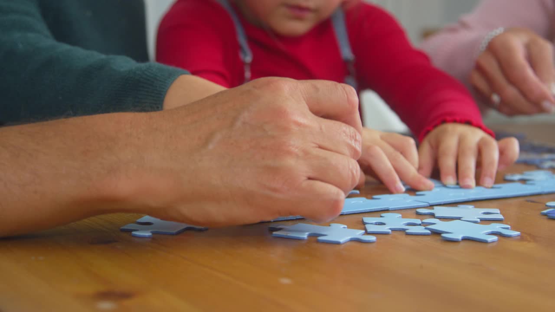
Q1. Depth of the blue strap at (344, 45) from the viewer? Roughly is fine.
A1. roughly 85 cm

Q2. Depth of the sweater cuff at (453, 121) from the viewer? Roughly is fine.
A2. roughly 65 cm

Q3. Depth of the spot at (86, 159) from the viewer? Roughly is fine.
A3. roughly 43 cm

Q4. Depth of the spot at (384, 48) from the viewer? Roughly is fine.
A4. roughly 81 cm

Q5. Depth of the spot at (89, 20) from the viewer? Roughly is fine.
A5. roughly 74 cm

